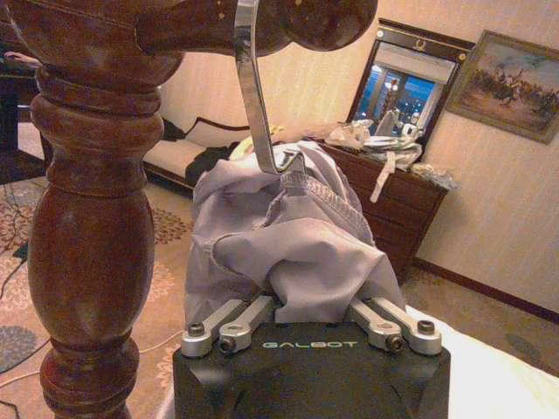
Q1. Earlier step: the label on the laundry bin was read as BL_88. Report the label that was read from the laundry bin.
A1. BL_88

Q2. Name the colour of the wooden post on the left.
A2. The wooden post is dark reddish-brown.

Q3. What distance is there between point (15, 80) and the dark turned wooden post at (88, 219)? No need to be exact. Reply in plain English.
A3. Straight-line distance, point (15, 80) to the dark turned wooden post at (88, 219): 2.9 m.

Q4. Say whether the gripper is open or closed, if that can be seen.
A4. The fingertips are hidden by cloth, so it isn't clear whether the gripper is open or closed.

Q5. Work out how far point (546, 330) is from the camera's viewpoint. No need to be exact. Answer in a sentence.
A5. The camera depth at point (546, 330) is 2.9 m.

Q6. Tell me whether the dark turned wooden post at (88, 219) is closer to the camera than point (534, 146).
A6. yes

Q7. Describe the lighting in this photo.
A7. The room is lit with a warm, fairly soft indoor light.

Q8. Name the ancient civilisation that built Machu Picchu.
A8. Machu Picchu was built by the Inca, though in the 15th century rather than in ancient times.

